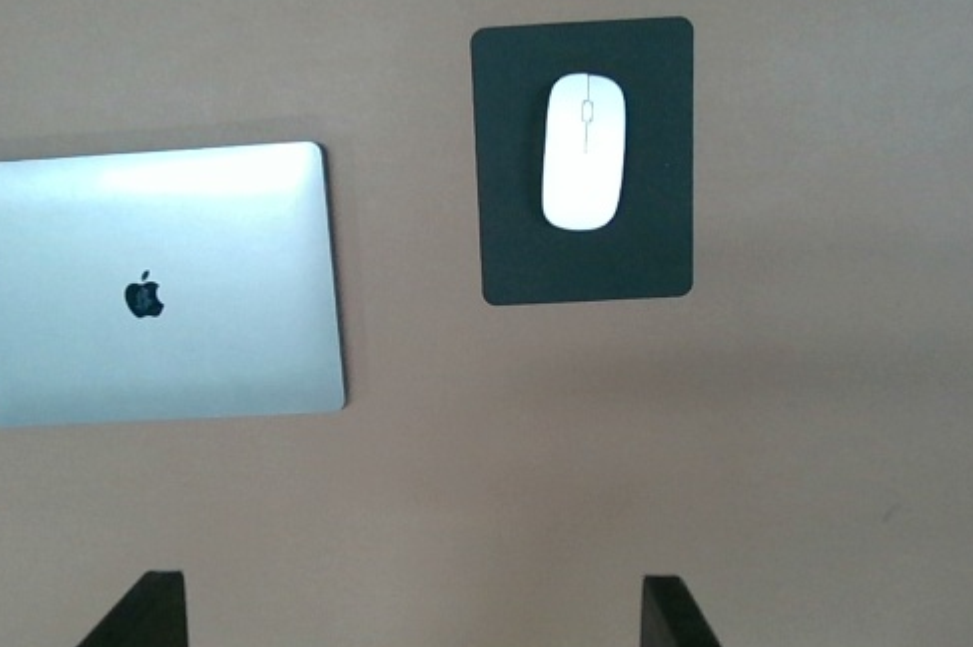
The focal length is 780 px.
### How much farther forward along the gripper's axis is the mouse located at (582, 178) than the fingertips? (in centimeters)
41.8 centimeters forward.

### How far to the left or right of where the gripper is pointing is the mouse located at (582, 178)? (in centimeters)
Should be 9.8 centimeters to the right.

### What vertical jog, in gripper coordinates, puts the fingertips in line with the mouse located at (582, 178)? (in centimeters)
It's 13.1 centimeters up in the gripper's frame.

